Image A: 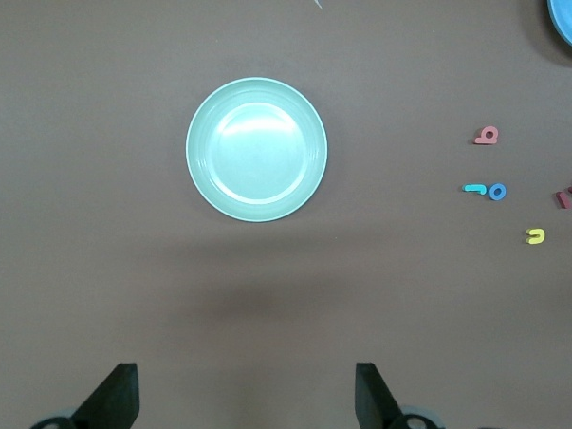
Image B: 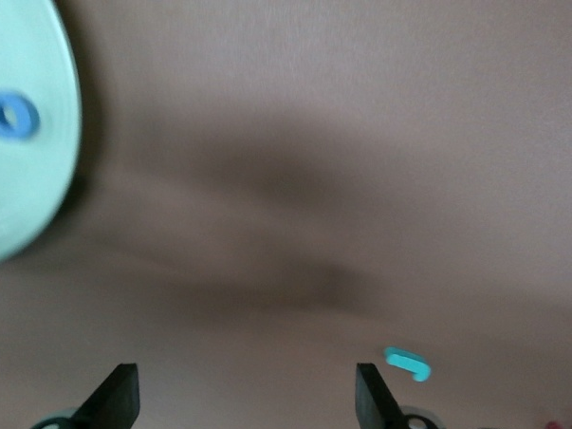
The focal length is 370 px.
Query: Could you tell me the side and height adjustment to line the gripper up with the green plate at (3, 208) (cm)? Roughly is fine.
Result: Left 14 cm, then up 7 cm
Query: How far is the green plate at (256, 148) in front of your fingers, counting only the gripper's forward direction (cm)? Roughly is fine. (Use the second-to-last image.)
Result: 38 cm
